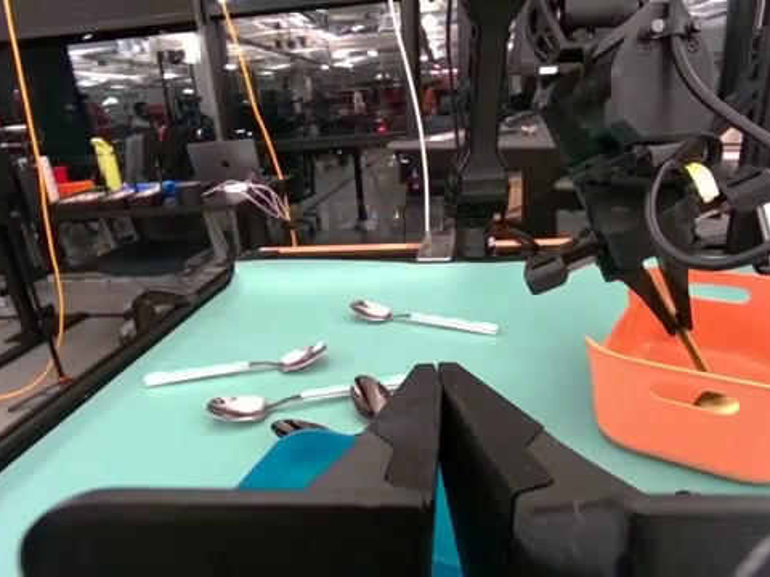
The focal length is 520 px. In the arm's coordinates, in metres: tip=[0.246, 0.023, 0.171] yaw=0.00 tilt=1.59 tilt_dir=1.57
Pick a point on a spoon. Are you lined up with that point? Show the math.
Spoon: at (295, 359)
Spot straight below the gripper: below the picture
Error right in the picture ≈ -0.107 m
Error up in the picture ≈ 0.366 m
Picture right, in the arm's axes = (cos(yaw), sin(yaw)) = (cos(0.00), sin(0.00)) = (1.000, 0.000)
Picture up, in the arm's axes = (-sin(yaw), cos(yaw)) = (0.000, 1.000)
Move = error right * picture right + error up * picture up = -0.107 * (1.000, 0.000) + 0.366 * (0.000, 1.000) = (-0.107, 0.366) m
Goal = tip + move = (0.246, 0.023) + (-0.107, 0.366) = (0.139, 0.389) m
Distance to move = sqrt((-0.107)^2 + 0.366^2) = 0.381 m
Lined up (within 0.02 m)? 0.381 >= 0.02, so no
